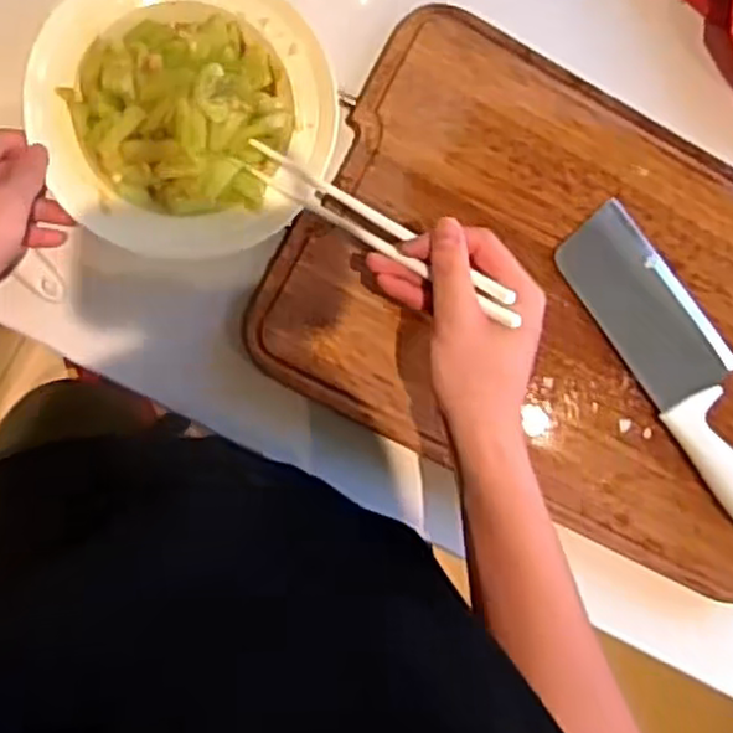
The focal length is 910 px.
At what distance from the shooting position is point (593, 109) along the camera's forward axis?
25.71 inches

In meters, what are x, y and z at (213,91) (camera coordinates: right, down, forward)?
(-0.099, -0.177, 0.568)

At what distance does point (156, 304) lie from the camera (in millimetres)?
632

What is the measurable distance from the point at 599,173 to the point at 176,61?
312mm

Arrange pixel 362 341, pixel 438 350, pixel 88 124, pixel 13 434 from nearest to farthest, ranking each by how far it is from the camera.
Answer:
pixel 438 350, pixel 88 124, pixel 362 341, pixel 13 434

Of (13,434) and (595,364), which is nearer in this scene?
(595,364)

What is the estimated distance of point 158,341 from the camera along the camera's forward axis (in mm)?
633

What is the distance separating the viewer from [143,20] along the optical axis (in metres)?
0.58

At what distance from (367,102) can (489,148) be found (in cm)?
9.3

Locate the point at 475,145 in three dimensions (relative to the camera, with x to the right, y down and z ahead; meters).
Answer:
(0.078, -0.159, 0.640)

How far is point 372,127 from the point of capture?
0.63m

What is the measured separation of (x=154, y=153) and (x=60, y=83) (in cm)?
7.8

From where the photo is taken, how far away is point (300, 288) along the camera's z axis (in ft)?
2.07

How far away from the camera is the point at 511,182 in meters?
0.65

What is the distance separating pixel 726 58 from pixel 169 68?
0.43m

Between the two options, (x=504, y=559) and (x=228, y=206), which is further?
(x=228, y=206)

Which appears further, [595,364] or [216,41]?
[595,364]

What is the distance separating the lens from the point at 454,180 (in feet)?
2.09

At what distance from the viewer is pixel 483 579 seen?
0.53 metres

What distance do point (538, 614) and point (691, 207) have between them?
0.33 m

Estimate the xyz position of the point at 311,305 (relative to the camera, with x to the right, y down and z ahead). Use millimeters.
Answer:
(-38, -43, 633)

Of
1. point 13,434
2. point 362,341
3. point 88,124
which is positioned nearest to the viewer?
point 88,124

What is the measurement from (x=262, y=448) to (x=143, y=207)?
18.7 cm
